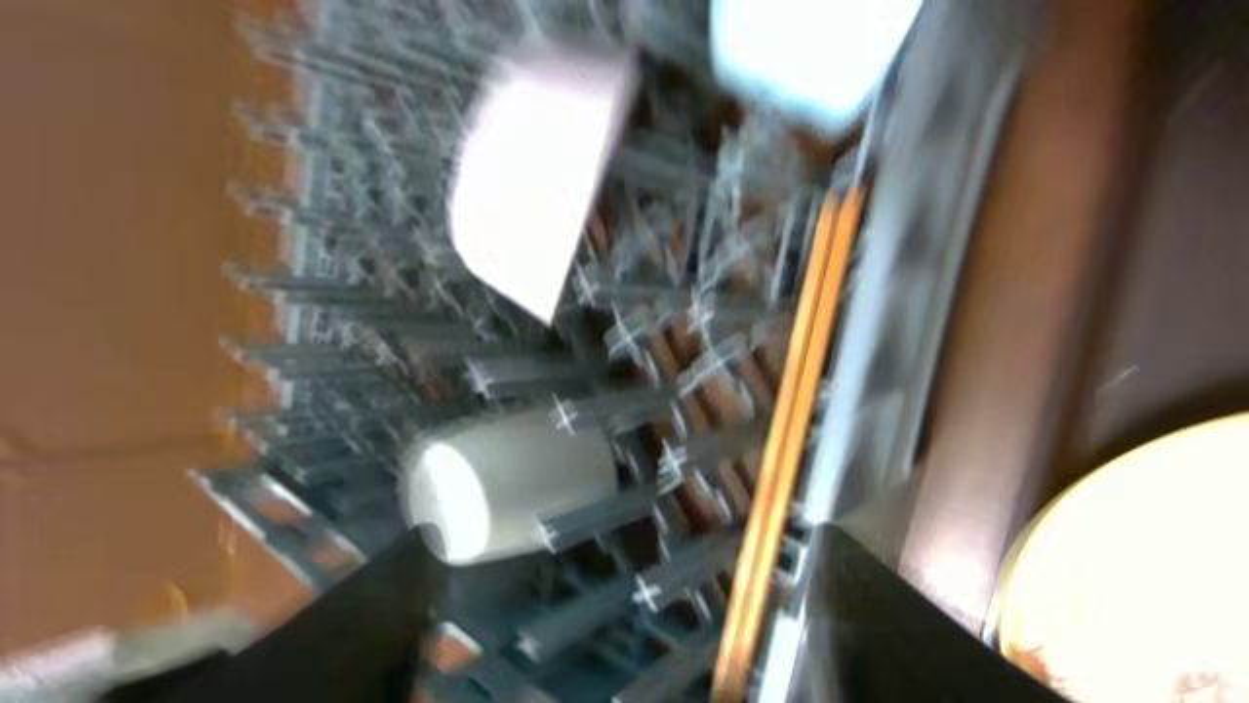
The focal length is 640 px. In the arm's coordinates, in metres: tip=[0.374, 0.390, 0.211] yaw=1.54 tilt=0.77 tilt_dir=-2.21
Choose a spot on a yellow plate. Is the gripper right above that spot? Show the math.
Yellow plate: at (1125, 584)
Spot straight below the gripper: (892, 450)
Error right in the image ≈ 0.062 m
Error up in the image ≈ -0.048 m
Image right, in the arm's axes = (cos(yaw), sin(yaw)) = (cos(1.54), sin(1.54)) = (0.031, 1.000)
Image up, in the arm's axes = (-sin(yaw), cos(yaw)) = (-1.000, 0.031)
Move = error right · image right + error up · image up = 0.062 · (0.031, 1.000) + (-0.048) · (-1.000, 0.031) = (0.050, 0.061) m
Goal = tip + move = (0.374, 0.390) + (0.050, 0.061) = (0.424, 0.451) m
Distance to move = √(0.050² + 0.061²) = 0.079 m
Lined up (within 0.02 m)? 0.079 ≥ 0.02, so no
